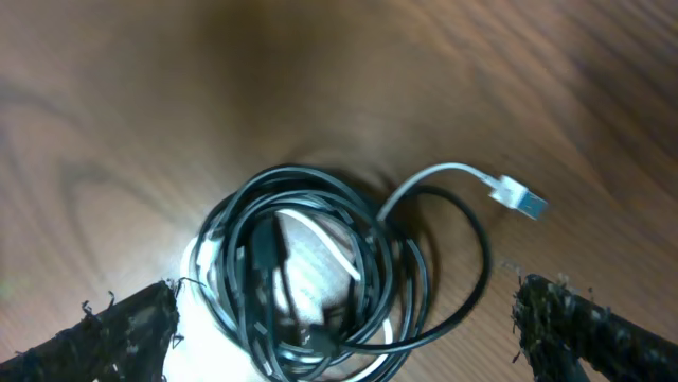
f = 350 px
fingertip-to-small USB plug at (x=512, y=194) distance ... 13.9 cm
